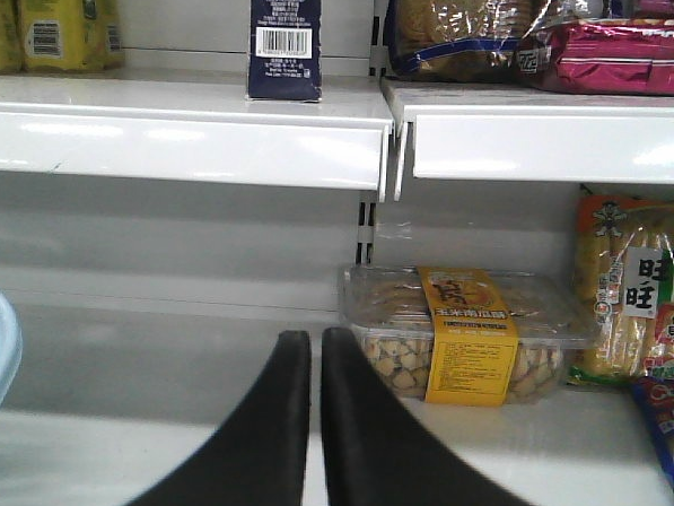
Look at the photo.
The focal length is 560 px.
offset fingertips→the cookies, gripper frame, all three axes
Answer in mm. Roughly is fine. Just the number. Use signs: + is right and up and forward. +127, +61, +391
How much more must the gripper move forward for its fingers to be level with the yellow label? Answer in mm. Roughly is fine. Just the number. 324
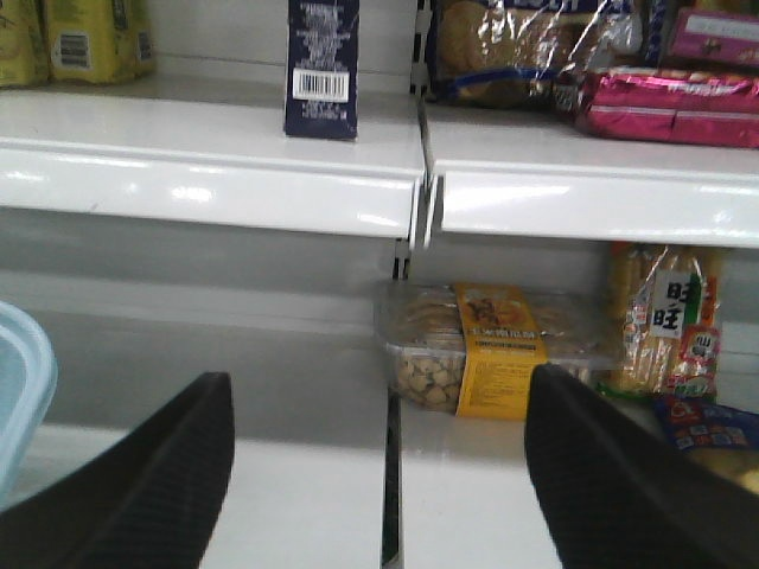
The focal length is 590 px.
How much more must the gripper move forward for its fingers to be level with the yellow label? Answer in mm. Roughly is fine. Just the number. 366
